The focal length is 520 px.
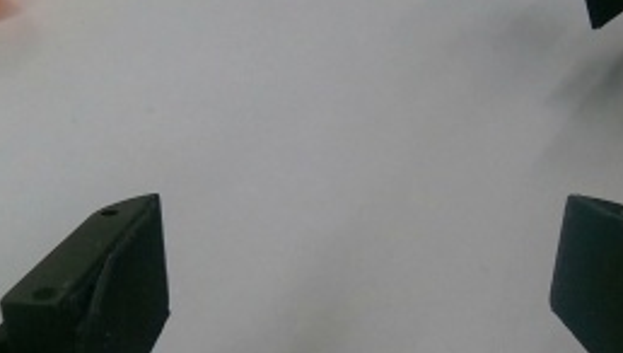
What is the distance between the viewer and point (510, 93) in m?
0.265

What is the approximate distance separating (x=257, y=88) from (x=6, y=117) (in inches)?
4.06

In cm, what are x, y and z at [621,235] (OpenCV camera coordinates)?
(5.1, 1.0, 8.5)

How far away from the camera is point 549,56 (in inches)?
11.48

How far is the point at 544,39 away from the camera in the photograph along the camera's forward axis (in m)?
0.302

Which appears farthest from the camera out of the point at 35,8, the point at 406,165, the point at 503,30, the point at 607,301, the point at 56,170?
the point at 503,30

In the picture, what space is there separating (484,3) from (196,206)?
225 mm

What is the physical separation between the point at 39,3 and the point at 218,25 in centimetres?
8.7

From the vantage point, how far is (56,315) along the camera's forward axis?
64mm

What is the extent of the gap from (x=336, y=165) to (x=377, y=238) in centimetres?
3.7

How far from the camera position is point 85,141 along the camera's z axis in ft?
0.672

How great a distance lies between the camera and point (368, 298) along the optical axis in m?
0.176

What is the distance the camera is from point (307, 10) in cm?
28.8

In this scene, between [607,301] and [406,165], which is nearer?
[607,301]

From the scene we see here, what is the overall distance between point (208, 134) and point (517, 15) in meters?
0.206

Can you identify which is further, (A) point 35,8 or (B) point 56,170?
(A) point 35,8

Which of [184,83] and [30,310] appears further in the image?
[184,83]

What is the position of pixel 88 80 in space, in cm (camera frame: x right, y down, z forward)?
(-9.6, -4.1, 22.7)

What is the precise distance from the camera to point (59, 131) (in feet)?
0.675

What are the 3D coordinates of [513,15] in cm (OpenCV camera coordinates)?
(11.8, -9.4, 31.5)

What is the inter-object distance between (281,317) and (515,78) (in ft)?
0.603

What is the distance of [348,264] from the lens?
18.4 centimetres

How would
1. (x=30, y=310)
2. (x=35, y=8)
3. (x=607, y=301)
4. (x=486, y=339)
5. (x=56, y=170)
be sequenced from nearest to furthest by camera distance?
(x=30, y=310) < (x=607, y=301) < (x=486, y=339) < (x=56, y=170) < (x=35, y=8)
